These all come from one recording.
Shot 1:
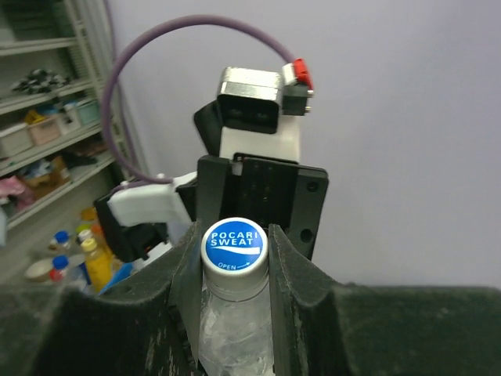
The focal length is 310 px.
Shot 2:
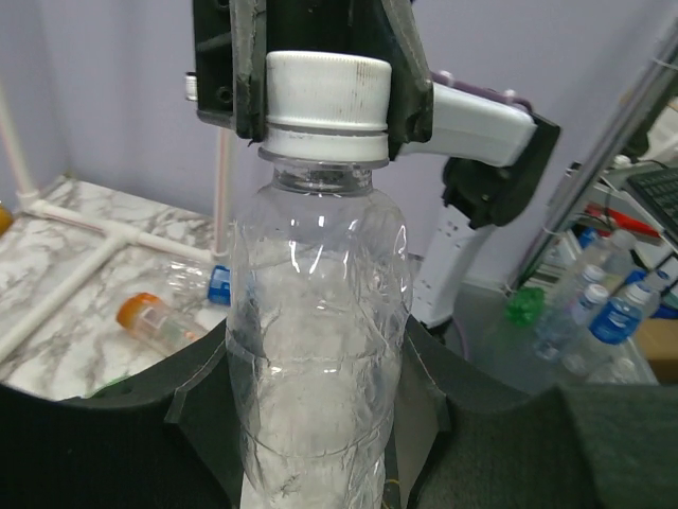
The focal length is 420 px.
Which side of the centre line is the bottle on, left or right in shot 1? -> Left.
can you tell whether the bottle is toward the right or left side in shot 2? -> Left.
